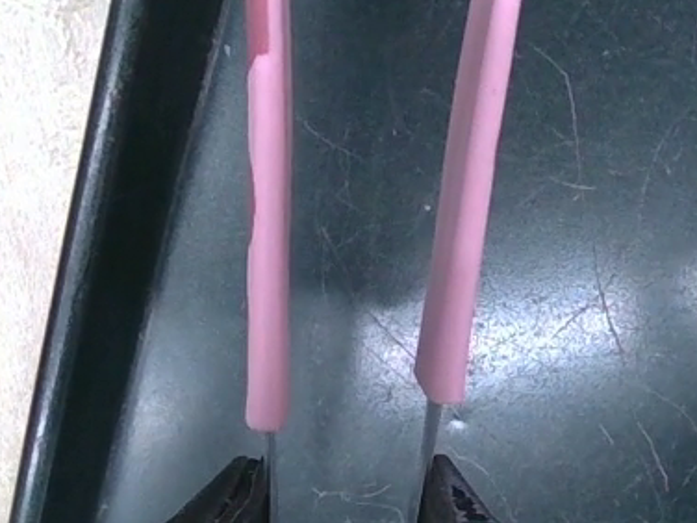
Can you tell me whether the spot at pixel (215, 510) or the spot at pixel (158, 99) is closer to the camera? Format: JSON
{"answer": "spot at pixel (215, 510)"}

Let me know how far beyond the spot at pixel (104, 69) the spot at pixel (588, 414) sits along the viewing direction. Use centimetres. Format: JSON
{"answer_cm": 5.1}

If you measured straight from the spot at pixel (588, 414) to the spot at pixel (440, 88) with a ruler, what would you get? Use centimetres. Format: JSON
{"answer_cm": 8.7}

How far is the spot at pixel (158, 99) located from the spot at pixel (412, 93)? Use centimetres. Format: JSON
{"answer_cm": 5.0}

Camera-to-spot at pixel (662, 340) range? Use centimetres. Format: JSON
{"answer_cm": 18.5}

